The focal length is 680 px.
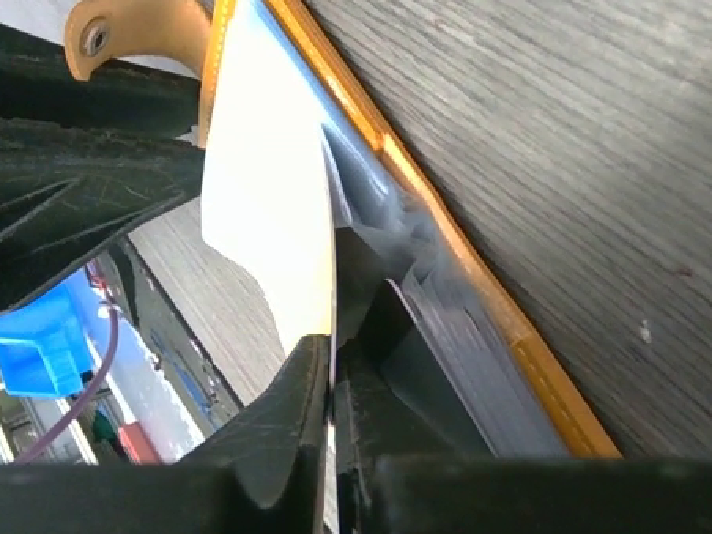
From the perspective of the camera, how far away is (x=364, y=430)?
0.090 m

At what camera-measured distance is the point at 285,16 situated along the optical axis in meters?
0.132

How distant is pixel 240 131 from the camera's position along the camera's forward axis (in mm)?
165

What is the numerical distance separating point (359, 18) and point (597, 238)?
0.058 metres

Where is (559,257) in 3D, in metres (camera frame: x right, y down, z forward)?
(0.031, -0.001, 0.104)

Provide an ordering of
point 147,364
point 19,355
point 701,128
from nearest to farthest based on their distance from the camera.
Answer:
1. point 701,128
2. point 147,364
3. point 19,355

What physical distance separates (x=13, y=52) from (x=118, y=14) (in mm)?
31

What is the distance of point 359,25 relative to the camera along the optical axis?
0.401 ft

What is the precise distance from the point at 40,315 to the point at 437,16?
0.783m

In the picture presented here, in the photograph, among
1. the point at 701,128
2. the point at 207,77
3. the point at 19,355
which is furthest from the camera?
the point at 19,355

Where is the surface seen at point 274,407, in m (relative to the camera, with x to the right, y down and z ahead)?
(-0.012, 0.020, 0.099)

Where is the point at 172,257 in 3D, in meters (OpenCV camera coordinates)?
(-0.088, -0.005, 0.323)

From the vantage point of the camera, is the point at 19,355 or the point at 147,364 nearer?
the point at 147,364

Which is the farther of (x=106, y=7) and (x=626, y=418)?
(x=106, y=7)

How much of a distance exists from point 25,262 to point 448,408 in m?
0.130

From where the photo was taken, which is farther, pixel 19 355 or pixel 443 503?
pixel 19 355

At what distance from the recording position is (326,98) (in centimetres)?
13.0

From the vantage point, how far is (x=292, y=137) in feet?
0.475

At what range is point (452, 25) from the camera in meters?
0.102

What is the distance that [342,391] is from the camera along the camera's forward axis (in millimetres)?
111

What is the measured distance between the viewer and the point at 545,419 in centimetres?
11.5

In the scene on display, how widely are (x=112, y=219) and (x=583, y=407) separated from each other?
13.2 cm

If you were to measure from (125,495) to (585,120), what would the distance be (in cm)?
7.7
